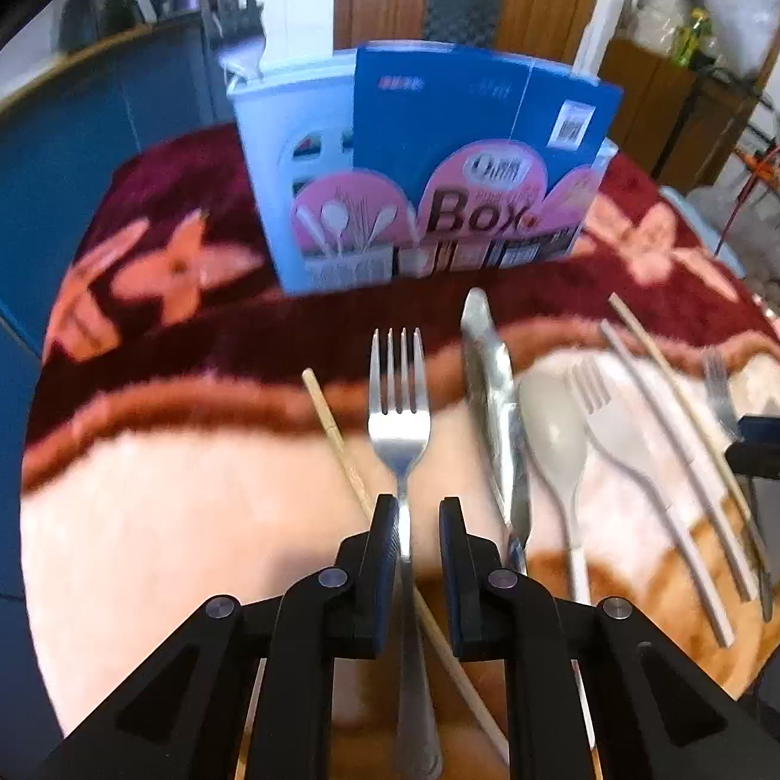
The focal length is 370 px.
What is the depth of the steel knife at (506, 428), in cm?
15.6
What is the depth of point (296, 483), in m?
0.132
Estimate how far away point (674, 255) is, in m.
0.234
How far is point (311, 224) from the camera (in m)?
0.139
